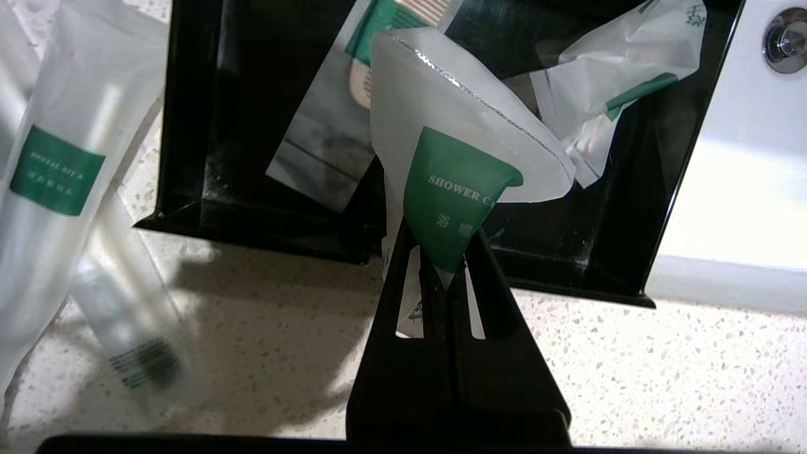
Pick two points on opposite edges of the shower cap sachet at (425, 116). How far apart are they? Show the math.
Physical span ≈ 5.0 cm
Opposite edges: (372, 48), (494, 204)
Span in the image = √((494 - 372)² + (204 - 48)²) = 198 px
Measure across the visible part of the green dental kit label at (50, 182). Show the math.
Physical span ≈ 2.8 cm
Opposite edges: (41, 205), (68, 142)
Span in the image = √((68 - 41)² + (205 - 142)²) = 69 px
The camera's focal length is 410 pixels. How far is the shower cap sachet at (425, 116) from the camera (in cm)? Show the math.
Distance = focal length · physical span / span in the image = 410 · 5.0 / 198 = 10.4 cm
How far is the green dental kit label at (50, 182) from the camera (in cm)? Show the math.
Distance = focal length · physical span / span in the image = 410 · 2.8 / 69 = 16.6 cm
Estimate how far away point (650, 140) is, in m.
0.189
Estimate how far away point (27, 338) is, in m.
0.183
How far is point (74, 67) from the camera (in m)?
0.157
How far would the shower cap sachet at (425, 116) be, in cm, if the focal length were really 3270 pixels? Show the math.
Distance = focal length · physical span / span in the image = 3270 · 5.0 / 198 = 82.6 cm
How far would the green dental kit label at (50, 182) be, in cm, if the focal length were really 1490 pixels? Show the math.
Distance = focal length · physical span / span in the image = 1490 · 2.8 / 69 = 60.5 cm
